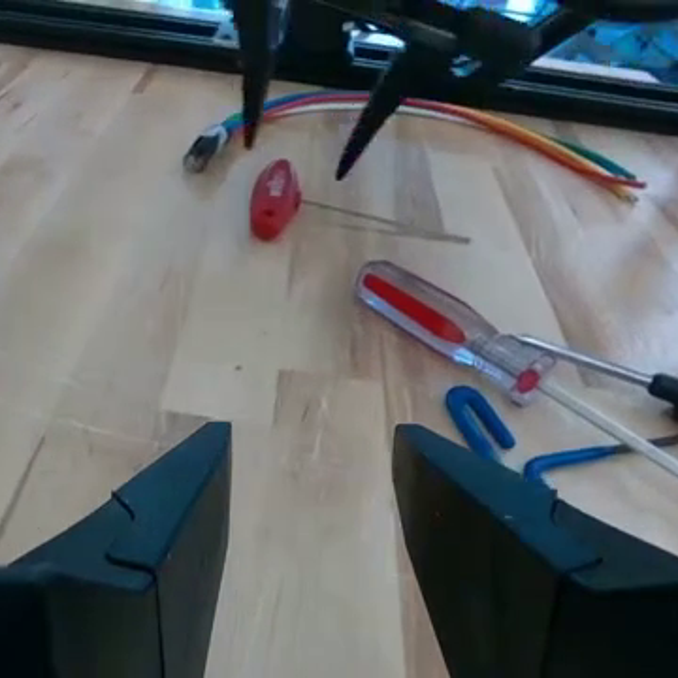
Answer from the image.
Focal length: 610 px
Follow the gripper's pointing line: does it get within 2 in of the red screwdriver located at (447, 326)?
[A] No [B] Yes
[A]
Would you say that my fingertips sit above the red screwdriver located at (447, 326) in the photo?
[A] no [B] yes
[A]
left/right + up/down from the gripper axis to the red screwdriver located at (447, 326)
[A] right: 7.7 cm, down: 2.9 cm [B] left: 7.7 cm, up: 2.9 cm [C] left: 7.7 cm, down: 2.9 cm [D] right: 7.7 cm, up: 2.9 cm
[A]
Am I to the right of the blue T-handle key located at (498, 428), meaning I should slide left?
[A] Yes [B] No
[B]
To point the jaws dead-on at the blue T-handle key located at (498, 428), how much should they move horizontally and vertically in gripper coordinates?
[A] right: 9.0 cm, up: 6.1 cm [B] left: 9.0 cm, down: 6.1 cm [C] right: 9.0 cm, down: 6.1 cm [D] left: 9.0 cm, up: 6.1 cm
[C]
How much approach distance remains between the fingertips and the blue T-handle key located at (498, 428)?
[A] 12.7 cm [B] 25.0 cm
[A]
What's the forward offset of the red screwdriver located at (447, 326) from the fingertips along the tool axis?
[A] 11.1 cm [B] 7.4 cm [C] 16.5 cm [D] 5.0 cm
[C]
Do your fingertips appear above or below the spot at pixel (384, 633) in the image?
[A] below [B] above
[B]
